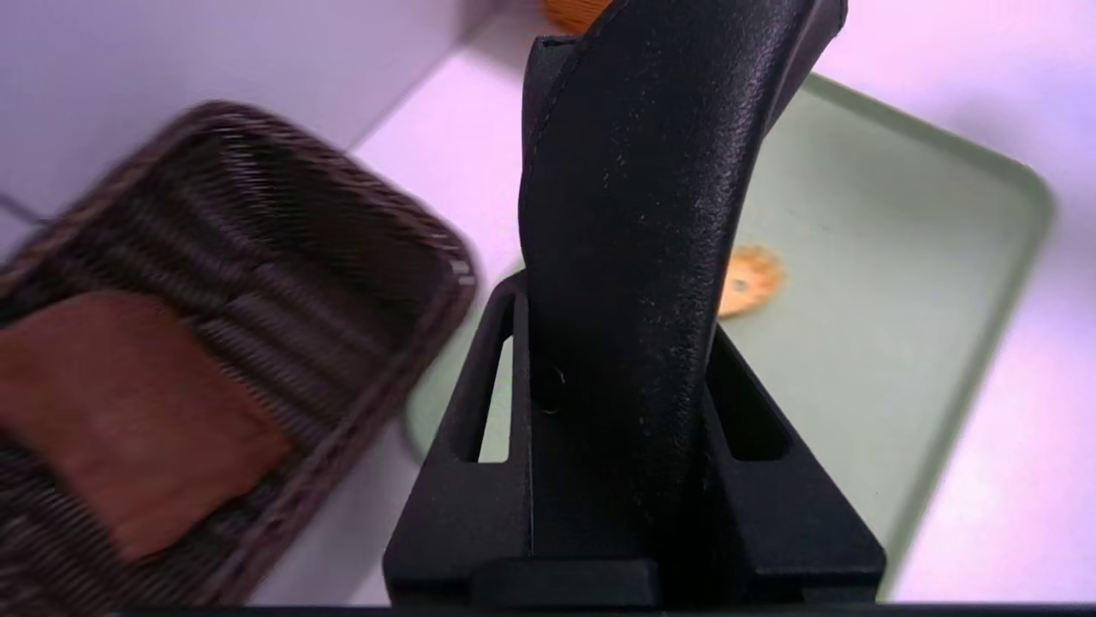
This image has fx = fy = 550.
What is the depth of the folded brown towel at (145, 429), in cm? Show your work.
Real size ≈ 12.1 cm
Edges: (35, 312), (217, 506)
Size in pixels = √((217 - 35)² + (506 - 312)²) = 266 px
Depth = focal length · real size / size in pixels = 550 · 12.1 / 266 = 25.0 cm
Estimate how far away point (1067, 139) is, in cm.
39.2
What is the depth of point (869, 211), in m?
0.374
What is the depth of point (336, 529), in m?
0.309
